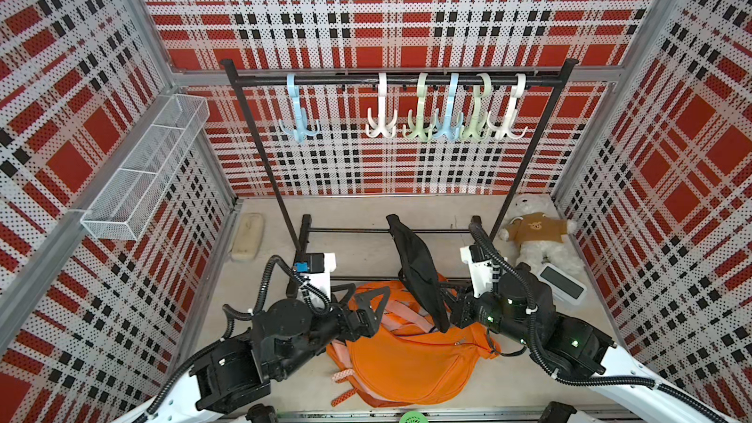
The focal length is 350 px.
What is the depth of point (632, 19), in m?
0.830
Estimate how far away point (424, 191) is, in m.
1.288
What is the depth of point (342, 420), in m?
0.809
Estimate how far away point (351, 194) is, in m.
1.291
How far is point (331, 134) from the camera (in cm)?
109.0
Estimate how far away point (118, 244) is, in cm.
74.8
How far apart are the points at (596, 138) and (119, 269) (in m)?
1.304
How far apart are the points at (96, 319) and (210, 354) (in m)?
0.407
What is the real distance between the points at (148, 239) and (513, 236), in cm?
100.6
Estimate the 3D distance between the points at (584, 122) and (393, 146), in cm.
58.2
